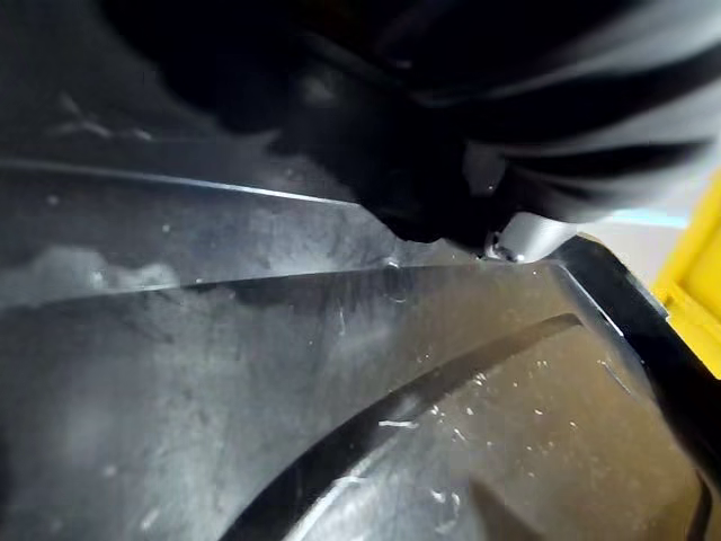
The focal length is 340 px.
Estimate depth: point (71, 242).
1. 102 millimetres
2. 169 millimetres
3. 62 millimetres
3. 62 millimetres
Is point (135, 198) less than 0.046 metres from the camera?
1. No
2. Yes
1. No
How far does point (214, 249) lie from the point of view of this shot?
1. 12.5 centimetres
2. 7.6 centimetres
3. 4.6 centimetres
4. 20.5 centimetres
2. 7.6 centimetres
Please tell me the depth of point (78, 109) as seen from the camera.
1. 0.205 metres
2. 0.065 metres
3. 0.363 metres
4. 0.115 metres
2. 0.065 metres
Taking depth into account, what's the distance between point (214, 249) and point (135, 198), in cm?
1.8 centimetres
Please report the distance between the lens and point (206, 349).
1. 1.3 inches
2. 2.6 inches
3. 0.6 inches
2. 2.6 inches
